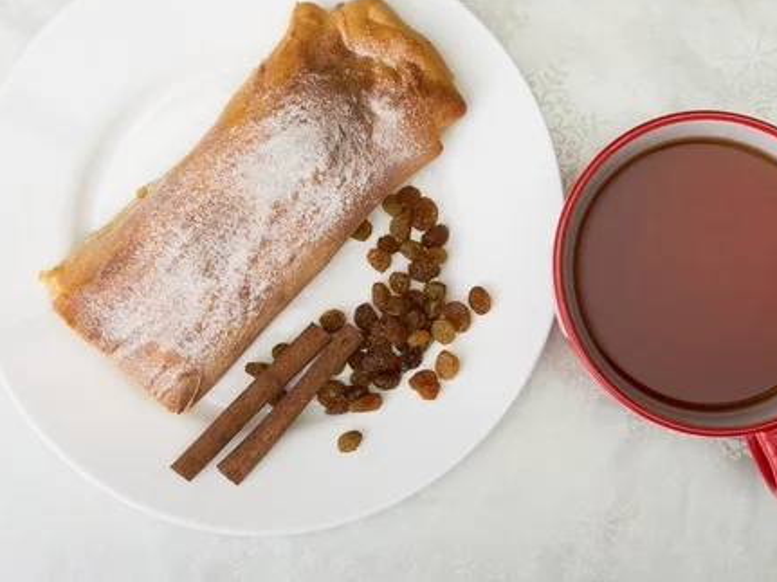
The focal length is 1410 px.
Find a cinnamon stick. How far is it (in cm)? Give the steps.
Location: (251, 402)
Endpoints: (179, 474), (321, 330)
Size in pixels = √((321 - 179)² + (474 - 330)²) = 202 px
Actual size ≈ 7.1 cm
Depth = focal length × actual size / size in pixels = 1410 × 7.1 / 202 = 49.6 cm
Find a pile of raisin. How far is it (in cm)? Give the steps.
Location: (399, 314)
Endpoints: (347, 451), (438, 208)
Size in pixels = √((438 - 347)² + (451 - 208)²) = 259 px
Actual size ≈ 9.1 cm
Depth = focal length × actual size / size in pixels = 1410 × 9.1 / 259 = 49.5 cm
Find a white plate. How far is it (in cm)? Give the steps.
Location: (150, 121)
Endpoints: (42, 35), (480, 440)
Size in pixels = √((480 - 42)² + (440 - 35)²) = 597 px
Actual size ≈ 20.7 cm
Depth = focal length × actual size / size in pixels = 1410 × 20.7 / 597 = 48.9 cm
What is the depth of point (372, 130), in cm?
47.7
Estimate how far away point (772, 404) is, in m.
0.44
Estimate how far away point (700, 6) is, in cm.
52.3
